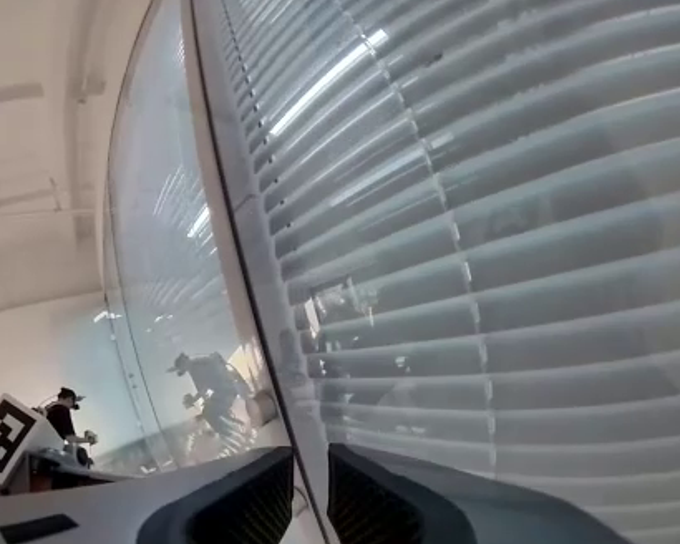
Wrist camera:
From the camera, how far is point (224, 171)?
23.6cm.
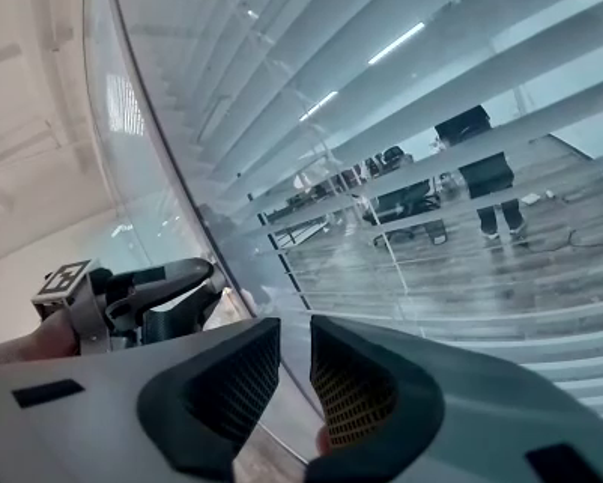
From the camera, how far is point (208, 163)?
21.2cm.
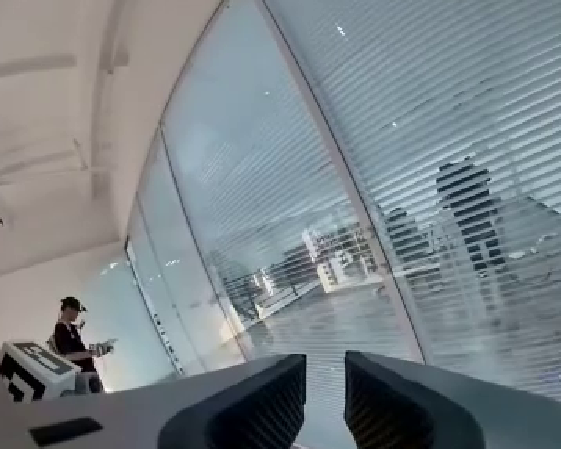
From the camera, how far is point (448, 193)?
47.3cm.
